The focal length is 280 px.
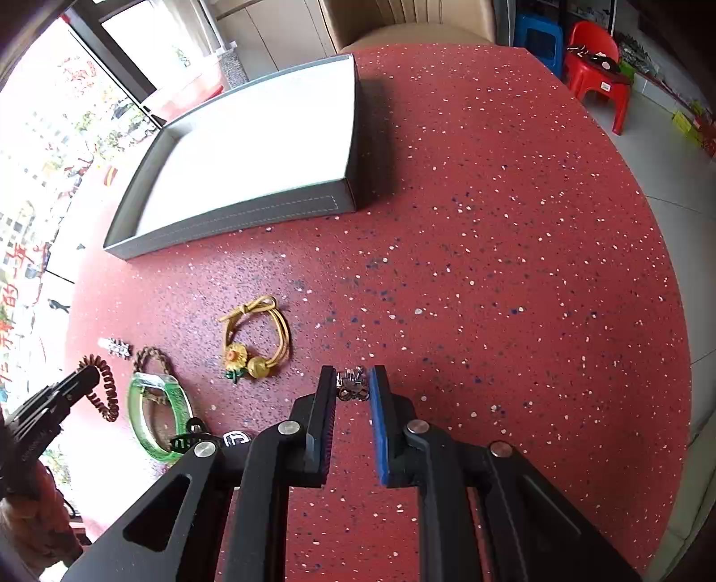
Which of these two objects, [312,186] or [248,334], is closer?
[312,186]

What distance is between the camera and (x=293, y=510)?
13.5 centimetres

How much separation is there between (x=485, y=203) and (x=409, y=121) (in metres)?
0.108

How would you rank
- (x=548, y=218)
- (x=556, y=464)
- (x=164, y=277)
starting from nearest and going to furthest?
(x=556, y=464) → (x=548, y=218) → (x=164, y=277)

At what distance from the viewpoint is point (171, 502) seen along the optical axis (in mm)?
44

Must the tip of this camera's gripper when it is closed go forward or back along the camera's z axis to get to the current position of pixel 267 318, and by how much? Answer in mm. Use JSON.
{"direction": "forward", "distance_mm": 46}

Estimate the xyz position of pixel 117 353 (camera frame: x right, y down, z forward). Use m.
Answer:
(-0.234, 0.048, 0.199)

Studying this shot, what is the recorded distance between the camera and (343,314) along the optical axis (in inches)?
6.45

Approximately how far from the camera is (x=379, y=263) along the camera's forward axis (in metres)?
0.168

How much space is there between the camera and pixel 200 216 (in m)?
0.176

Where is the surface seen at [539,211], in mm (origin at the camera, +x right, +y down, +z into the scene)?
(133, -66, 152)

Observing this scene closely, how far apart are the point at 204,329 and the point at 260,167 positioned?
148 mm

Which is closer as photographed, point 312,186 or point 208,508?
point 208,508

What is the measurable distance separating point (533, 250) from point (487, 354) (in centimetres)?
7.6

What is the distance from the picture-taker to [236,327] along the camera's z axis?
17.9 cm

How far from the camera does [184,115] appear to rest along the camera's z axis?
0.855 feet

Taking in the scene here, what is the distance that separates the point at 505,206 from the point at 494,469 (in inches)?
6.56

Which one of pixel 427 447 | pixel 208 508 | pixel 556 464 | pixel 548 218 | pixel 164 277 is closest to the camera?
pixel 208 508

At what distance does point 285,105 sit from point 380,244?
8.68 inches

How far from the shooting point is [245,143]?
0.771 ft

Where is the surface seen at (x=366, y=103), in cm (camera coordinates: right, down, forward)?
(1.6, -20.0, 21.9)

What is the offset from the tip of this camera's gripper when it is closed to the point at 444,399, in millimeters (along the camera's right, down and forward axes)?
(50, 14, 8)

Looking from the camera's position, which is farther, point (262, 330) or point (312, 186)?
point (262, 330)

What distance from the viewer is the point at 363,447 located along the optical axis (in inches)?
5.50

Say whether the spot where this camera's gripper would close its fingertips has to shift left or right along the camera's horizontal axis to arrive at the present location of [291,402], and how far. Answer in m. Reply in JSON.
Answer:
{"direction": "left", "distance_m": 0.037}

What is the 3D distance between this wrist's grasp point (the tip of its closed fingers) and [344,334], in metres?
0.037

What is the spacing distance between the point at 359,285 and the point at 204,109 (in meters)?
0.333
